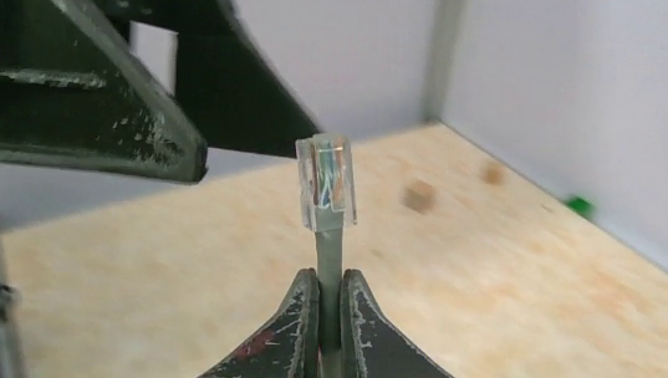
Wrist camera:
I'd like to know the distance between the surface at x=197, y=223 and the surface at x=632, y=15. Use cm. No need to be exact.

61

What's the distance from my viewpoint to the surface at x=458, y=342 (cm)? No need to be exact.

56

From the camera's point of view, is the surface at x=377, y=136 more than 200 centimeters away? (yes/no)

no

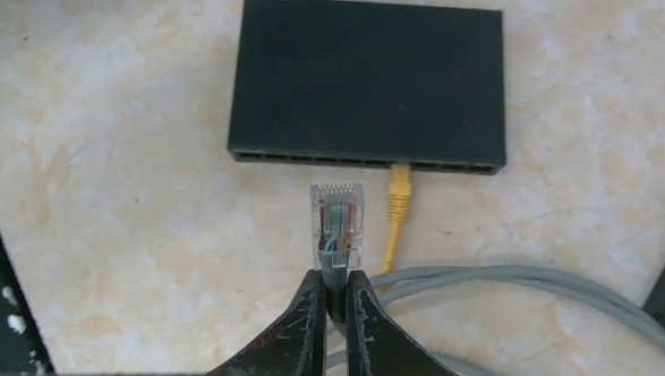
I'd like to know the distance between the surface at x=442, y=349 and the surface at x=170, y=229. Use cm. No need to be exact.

17

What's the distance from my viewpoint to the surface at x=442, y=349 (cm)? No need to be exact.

27

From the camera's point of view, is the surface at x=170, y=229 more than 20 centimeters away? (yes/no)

yes

